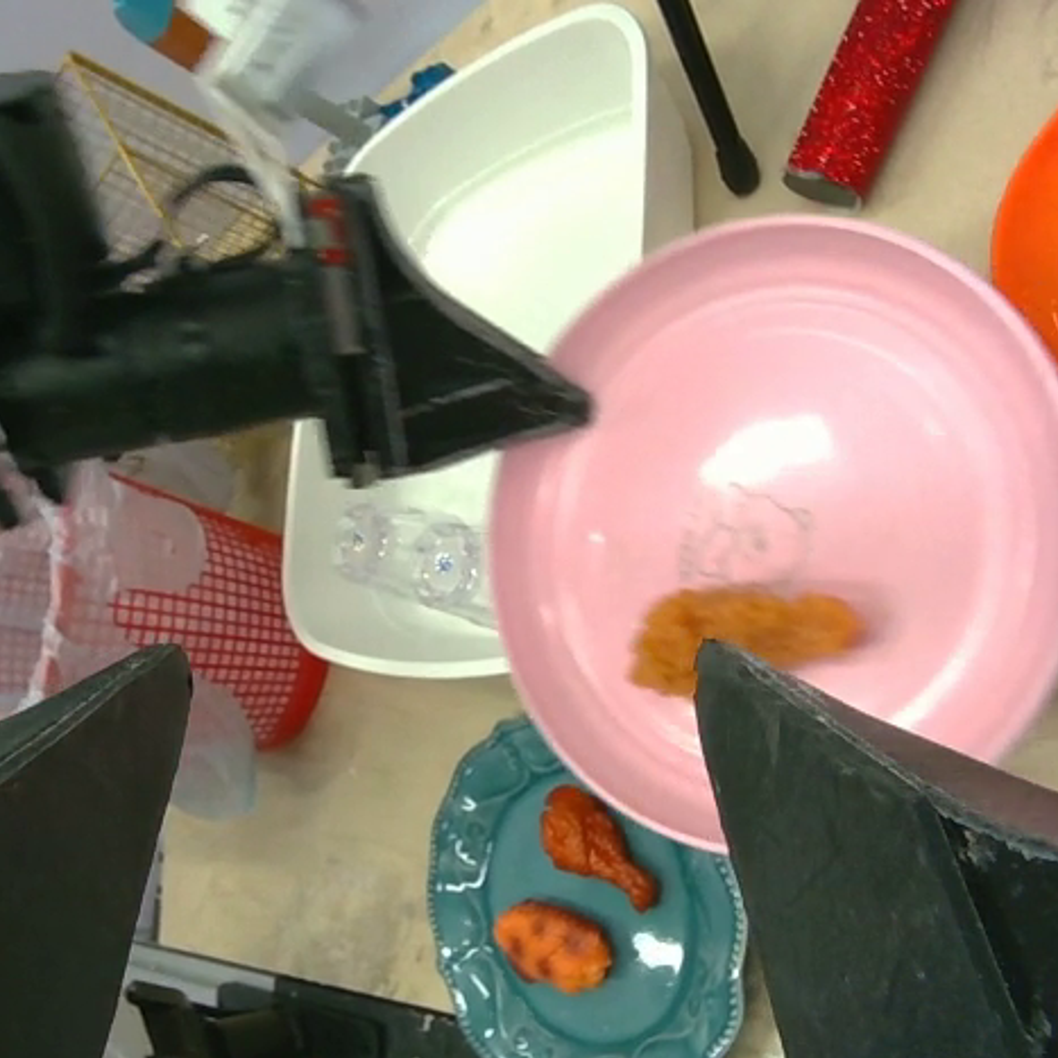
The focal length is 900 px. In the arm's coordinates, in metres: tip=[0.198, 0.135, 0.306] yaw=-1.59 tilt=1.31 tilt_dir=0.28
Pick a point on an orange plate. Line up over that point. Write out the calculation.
Orange plate: pixel (1052, 225)
Where the gripper would land: (1020, 758)
Offset right in the image: about 0.051 m
Offset up in the image: about 0.203 m
Image right, in the arm's axes = (cos(yaw), sin(yaw)) = (cos(-1.59), sin(-1.59)) = (-0.019, -1.000)
Image up, in the arm's axes = (-sin(yaw), cos(yaw)) = (1.000, -0.019)
Move = offset right * image right + offset up * image up = 0.051 * (-0.019, -1.000) + 0.203 * (1.000, -0.019) = (0.202, -0.055) m
Target = tip + move = (0.198, 0.135) + (0.202, -0.055) = (0.400, 0.080) m
Length of the move = sqrt(0.202^2 + (-0.055)^2) = 0.209 m
Lined up before the move (within 0.02 m)? 0.209 >= 0.02, so no
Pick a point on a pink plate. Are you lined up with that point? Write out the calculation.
Pink plate: pixel (830, 413)
Where the gripper would land: (1020, 758)
Offset right in the image: about 0.003 m
Offset up in the image: about 0.099 m
Image right, in the arm's axes = (cos(yaw), sin(yaw)) = (cos(-1.59), sin(-1.59)) = (-0.019, -1.000)
Image up, in the arm's axes = (-sin(yaw), cos(yaw)) = (1.000, -0.019)
Move = offset right * image right + offset up * image up = 0.003 * (-0.019, -1.000) + 0.099 * (1.000, -0.019) = (0.099, -0.005) m
Target = tip + move = (0.198, 0.135) + (0.099, -0.005) = (0.297, 0.130) m
Length of the move = sqrt(0.099^2 + (-0.005)^2) = 0.099 m
Lined up (within 0.02 m)? 0.099 >= 0.02, so no
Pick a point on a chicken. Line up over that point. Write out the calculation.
Chicken: pixel (585, 843)
Where the gripper would land: (1020, 758)
Offset right in the image: about -0.186 m
Offset up in the image: about -0.031 m
Image right, in the arm's axes = (cos(yaw), sin(yaw)) = (cos(-1.59), sin(-1.59)) = (-0.019, -1.000)
Image up, in the arm's axes = (-sin(yaw), cos(yaw)) = (1.000, -0.019)
Move = offset right * image right + offset up * image up = -0.186 * (-0.019, -1.000) + (-0.031) * (1.000, -0.019) = (-0.027, 0.187) m
Target = tip + move = (0.198, 0.135) + (-0.027, 0.187) = (0.171, 0.322) m
Length of the move = sqrt((-0.027)^2 + 0.187^2) = 0.189 m
Lined up before the move (within 0.02 m)? 0.189 >= 0.02, so no
